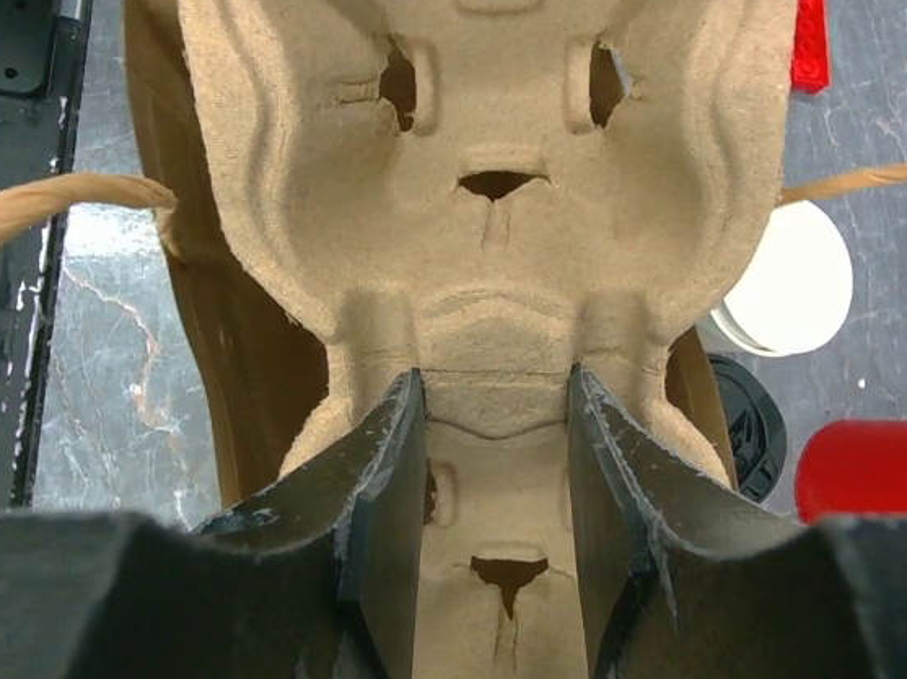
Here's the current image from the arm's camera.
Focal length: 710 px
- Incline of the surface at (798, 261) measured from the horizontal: 1 deg
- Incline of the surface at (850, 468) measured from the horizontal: 89 deg
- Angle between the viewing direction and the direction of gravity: 16 deg
